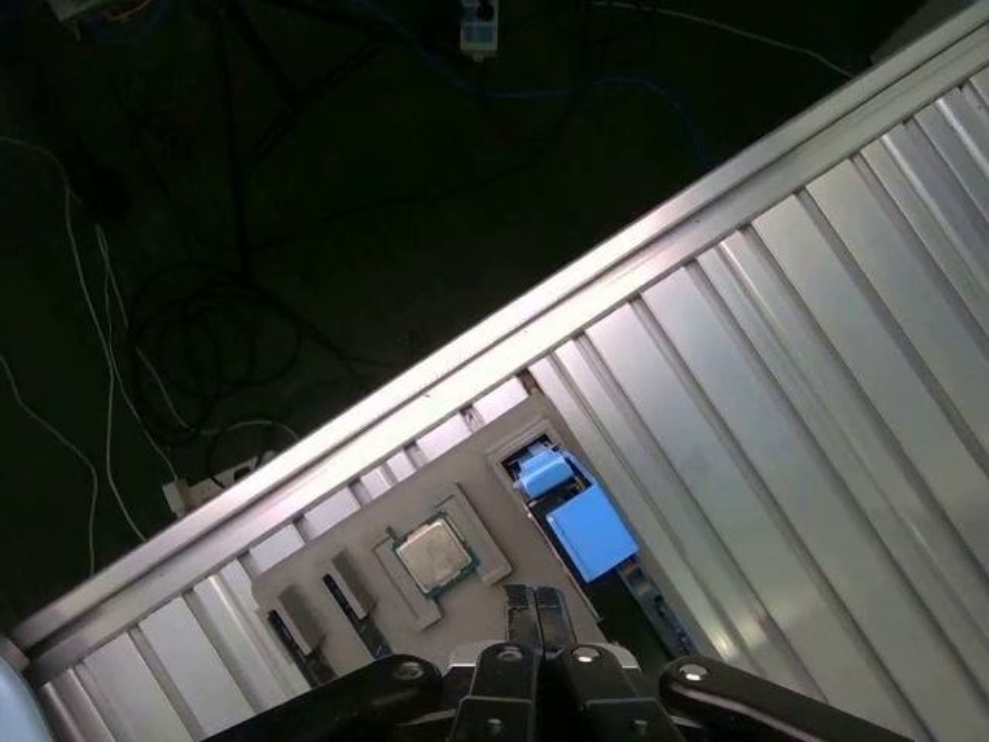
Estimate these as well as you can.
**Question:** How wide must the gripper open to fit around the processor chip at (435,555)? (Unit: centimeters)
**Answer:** about 3.4 centimeters

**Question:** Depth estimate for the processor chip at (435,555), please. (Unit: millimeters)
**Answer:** about 341 millimeters

